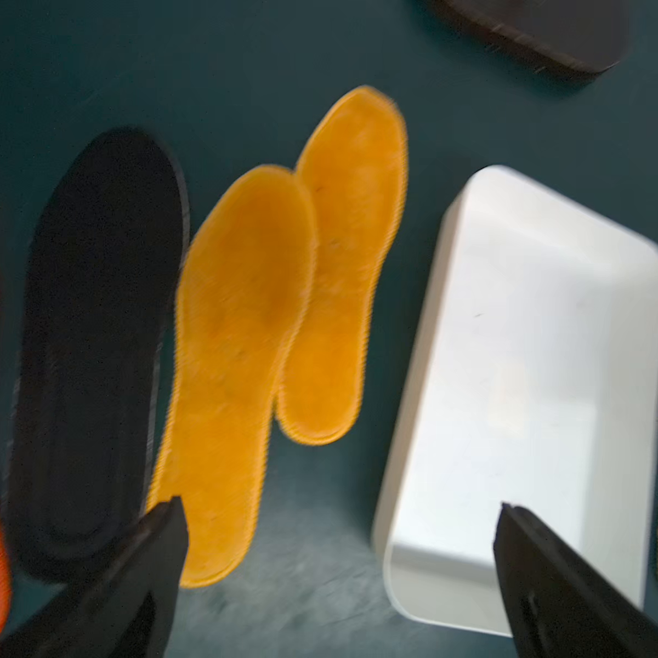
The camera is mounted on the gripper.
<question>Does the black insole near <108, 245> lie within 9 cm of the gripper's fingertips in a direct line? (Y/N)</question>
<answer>N.</answer>
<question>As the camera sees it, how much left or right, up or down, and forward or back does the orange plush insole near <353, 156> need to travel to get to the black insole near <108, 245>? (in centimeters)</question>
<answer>14.7 to the left; 7.0 down; 4.9 back</answer>
